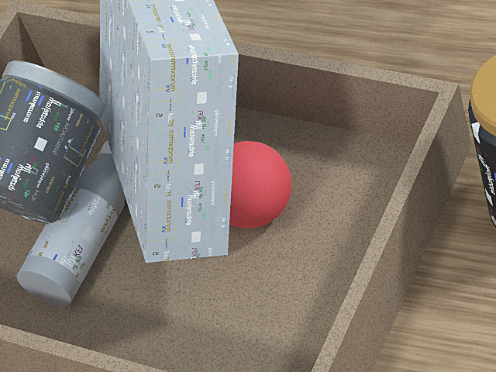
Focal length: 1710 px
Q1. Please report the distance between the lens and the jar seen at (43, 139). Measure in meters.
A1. 1.27 m.

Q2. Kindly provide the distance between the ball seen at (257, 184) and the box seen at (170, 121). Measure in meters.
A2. 0.14 m.

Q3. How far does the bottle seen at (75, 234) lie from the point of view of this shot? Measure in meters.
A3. 1.31 m.

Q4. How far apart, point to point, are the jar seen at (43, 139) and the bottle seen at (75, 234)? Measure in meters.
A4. 0.09 m.

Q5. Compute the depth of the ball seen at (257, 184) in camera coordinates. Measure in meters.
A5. 1.28 m.

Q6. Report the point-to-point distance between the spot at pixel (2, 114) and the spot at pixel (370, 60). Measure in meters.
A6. 0.32 m.

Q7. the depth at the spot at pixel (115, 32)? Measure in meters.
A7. 1.27 m.

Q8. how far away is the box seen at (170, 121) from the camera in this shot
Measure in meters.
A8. 1.17 m.

